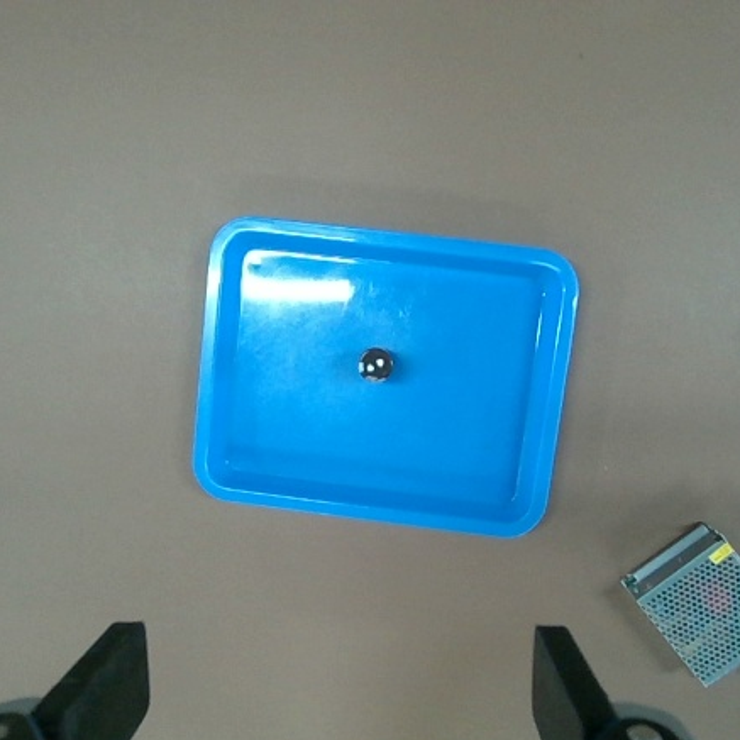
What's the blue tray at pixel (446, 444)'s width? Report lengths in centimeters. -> About 33.4 cm.
